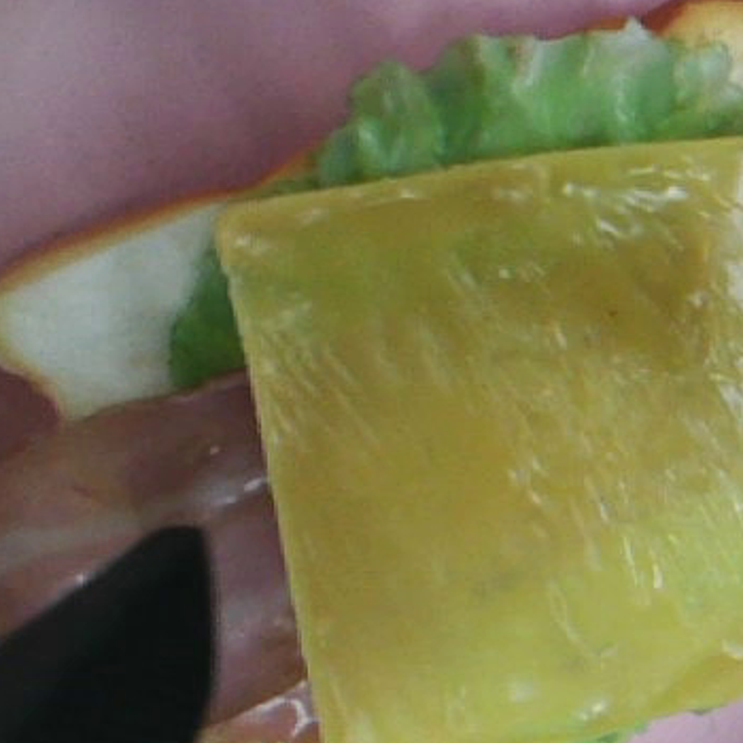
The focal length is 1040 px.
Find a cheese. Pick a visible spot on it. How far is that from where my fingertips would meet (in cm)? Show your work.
Where the fingertips would meet: at (528, 596), depth ≈ 12.1 cm
Cheese: at (514, 461), depth ≈ 13.3 cm
Ahead = object depth − fingertip depth = 13.3 − 12.1 = 1.2 cm
Right of the fingertips ≈ -0.2 cm
Down from the fingertips ≈ -1.4 cm
Straight-line distance = √(ahead² + right² + down²) = √(1.2² + (-0.2)² + (-1.4)²) = 1.9 cm
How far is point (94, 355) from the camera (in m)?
0.139
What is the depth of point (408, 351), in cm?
13.1
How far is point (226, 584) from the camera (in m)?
0.139
